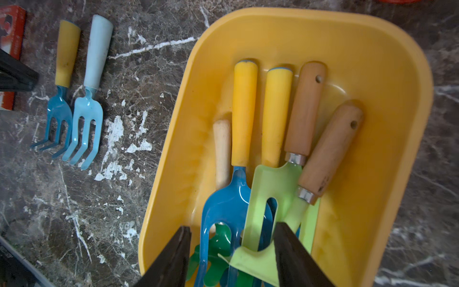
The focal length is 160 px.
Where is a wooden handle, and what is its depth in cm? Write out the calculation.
Pixel: (313, 73)
Endpoints: (293, 105), (317, 110)
Span in pixels = sqrt((317 - 293)^2 + (110 - 105)^2) = 25 px
Real span: about 2.1 cm
Distance from the camera = focal length * real span / span in pixels = 160 * 2.1 / 25 = 13.4 cm
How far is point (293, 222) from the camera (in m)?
0.145
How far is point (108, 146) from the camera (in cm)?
25.3
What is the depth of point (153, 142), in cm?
22.8
